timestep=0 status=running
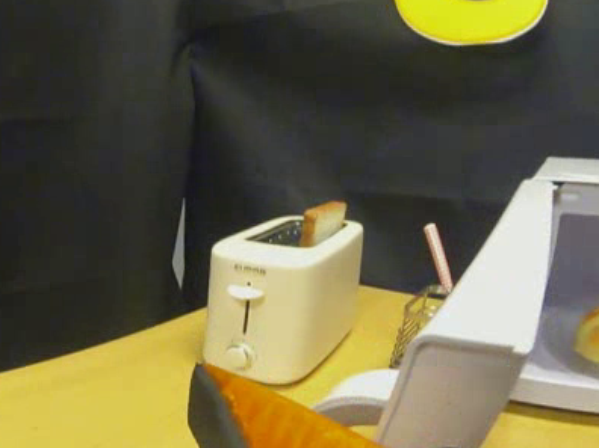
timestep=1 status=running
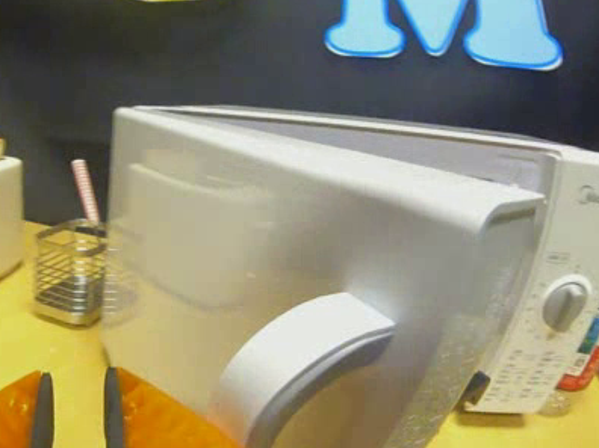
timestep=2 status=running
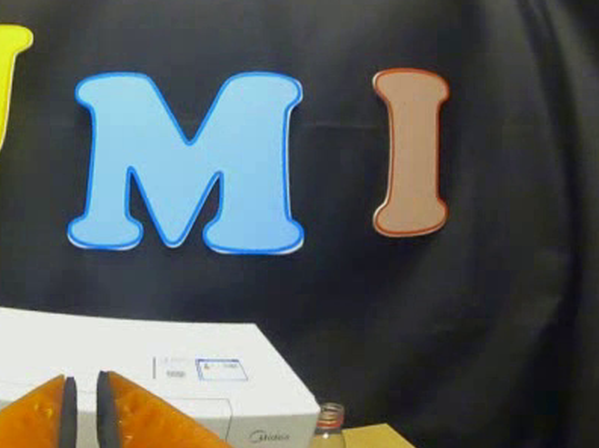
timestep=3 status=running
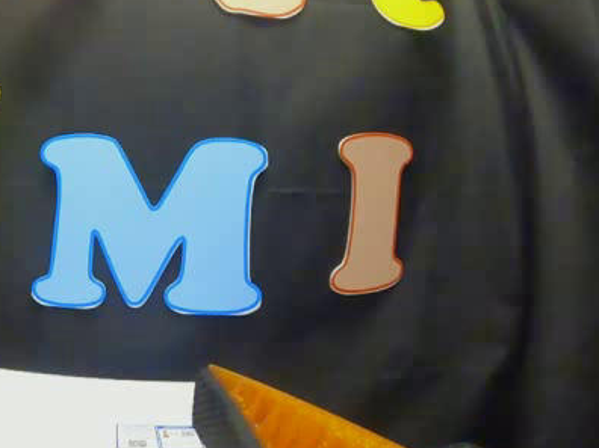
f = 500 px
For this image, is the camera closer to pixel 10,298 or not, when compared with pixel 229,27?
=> yes
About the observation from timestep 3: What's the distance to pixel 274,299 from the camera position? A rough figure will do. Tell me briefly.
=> 0.73 m from the camera.
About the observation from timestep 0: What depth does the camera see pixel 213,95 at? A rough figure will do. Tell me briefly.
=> Its depth is about 0.95 m.
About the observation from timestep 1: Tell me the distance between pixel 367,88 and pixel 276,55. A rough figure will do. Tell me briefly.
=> Around 0.14 m, point to point.
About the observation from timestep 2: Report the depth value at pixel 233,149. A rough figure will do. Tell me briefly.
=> I'd say 0.67 m.
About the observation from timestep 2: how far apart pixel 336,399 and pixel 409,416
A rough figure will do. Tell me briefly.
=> About 0.16 m.
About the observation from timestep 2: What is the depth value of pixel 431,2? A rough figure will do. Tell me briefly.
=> It's about 0.77 m away.
